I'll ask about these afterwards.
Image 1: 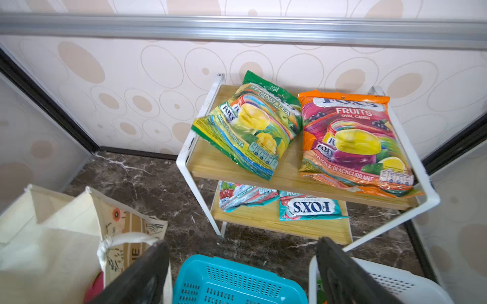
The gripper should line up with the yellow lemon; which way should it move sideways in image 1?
right
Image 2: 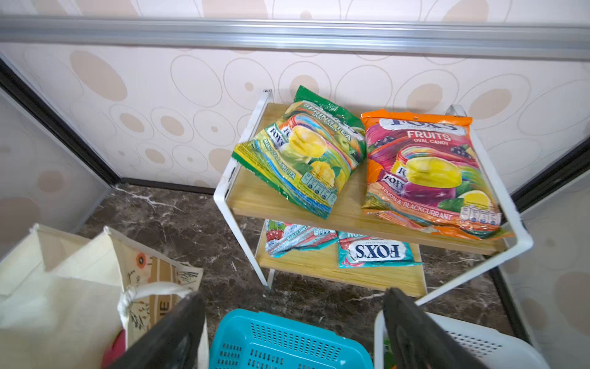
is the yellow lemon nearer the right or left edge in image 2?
right
